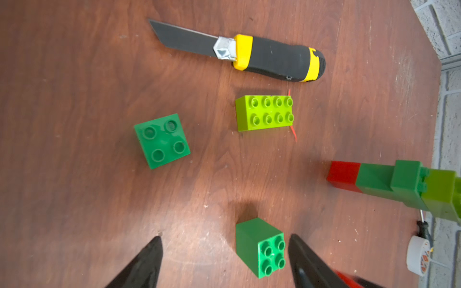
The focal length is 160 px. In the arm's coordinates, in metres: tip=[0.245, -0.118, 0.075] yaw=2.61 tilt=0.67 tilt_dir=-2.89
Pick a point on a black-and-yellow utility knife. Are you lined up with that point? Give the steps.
Black-and-yellow utility knife: pixel (249, 54)
Where the gripper would land, going straight down: (193, 205)
Gap right in the picture ≈ 0.051 m
Gap up in the picture ≈ 0.136 m
Picture right, in the arm's axes = (cos(yaw), sin(yaw)) = (cos(2.61), sin(2.61)) = (-0.862, 0.507)
Picture up, in the arm's axes = (-sin(yaw), cos(yaw)) = (-0.507, -0.862)
Move = gap right × picture right + gap up × picture up = 0.051 × (-0.862, 0.507) + 0.136 × (-0.507, -0.862) = (-0.113, -0.091) m
Target = tip + move = (0.245, -0.118) + (-0.113, -0.091) = (0.132, -0.209) m
Distance to move = √((-0.113)² + (-0.091)²) = 0.145 m
Lined up (within 0.02 m)? 0.145 ≥ 0.02, so no
